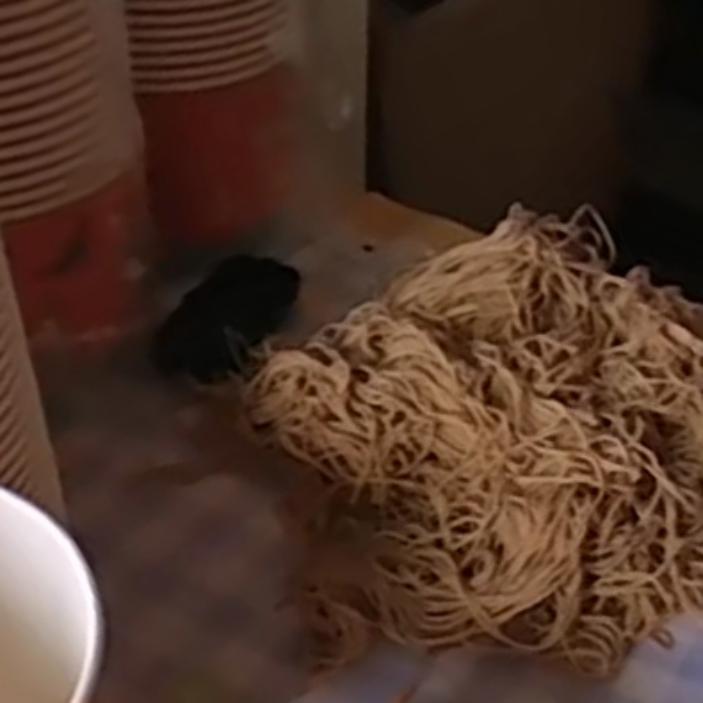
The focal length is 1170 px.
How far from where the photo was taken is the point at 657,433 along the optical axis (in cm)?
61.5

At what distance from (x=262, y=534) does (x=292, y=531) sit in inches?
0.60

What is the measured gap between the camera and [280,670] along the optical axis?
1.720 ft

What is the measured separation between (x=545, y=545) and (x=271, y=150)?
1.104ft

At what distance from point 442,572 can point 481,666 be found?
0.152 feet

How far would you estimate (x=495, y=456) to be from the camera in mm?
571

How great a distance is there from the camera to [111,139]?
598 millimetres

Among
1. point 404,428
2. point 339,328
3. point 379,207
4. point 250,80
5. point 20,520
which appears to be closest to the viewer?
point 20,520

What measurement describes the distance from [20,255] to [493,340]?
244 millimetres

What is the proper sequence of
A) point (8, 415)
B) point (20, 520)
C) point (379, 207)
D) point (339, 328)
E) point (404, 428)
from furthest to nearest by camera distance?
point (379, 207) → point (339, 328) → point (404, 428) → point (8, 415) → point (20, 520)

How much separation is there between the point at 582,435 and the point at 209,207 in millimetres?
294

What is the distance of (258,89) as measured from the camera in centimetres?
73.0

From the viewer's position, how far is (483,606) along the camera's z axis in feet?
1.698

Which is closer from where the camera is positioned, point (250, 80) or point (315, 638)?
point (315, 638)

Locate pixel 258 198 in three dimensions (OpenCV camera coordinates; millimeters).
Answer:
(-55, -94, 757)

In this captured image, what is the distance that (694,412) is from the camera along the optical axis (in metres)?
0.613

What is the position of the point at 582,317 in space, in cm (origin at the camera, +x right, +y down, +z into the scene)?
(13.6, -2.0, 68.4)

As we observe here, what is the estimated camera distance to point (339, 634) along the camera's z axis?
1.709 ft

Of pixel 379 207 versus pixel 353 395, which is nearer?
pixel 353 395

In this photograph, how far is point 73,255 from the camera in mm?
619

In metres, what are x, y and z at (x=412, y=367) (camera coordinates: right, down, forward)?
(0.031, 0.008, 0.591)

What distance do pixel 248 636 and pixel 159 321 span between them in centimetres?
23.5

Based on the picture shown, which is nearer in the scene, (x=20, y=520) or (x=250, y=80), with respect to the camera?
(x=20, y=520)
